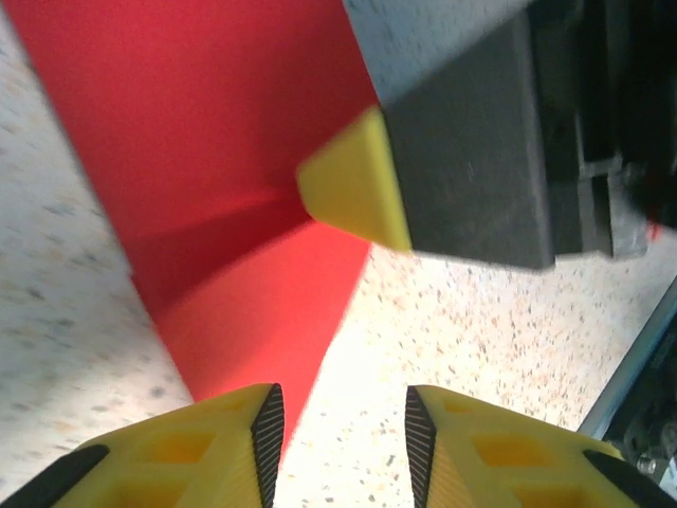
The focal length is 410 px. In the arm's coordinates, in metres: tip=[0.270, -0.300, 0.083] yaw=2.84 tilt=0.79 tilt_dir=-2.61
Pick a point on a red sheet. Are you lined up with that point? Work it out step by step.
Red sheet: at (194, 103)
Going straight down, the gripper lands at: (237, 358)
Error right in the image ≈ -0.020 m
Error up in the image ≈ 0.091 m
Image right, in the arm's axes = (cos(yaw), sin(yaw)) = (cos(2.84), sin(2.84)) = (-0.955, 0.297)
Image up, in the arm's axes = (-sin(yaw), cos(yaw)) = (-0.297, -0.955)
Move = error right · image right + error up · image up = -0.020 · (-0.955, 0.297) + 0.091 · (-0.297, -0.955) = (-0.008, -0.093) m
Goal = tip + move = (0.270, -0.300) + (-0.008, -0.093) = (0.262, -0.393) m
Distance to move = √((-0.008)² + (-0.093)²) = 0.093 m
Lined up (within 0.02 m)? 0.093 ≥ 0.02, so no
